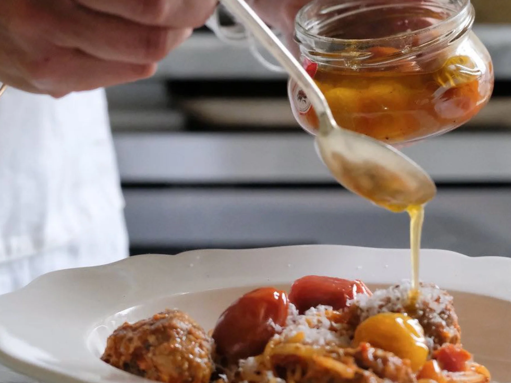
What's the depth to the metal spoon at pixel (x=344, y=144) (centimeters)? around 59.6 centimeters
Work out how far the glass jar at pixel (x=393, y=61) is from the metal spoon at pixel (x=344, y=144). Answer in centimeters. around 4.9 centimeters
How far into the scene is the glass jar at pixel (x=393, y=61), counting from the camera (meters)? around 0.623 meters
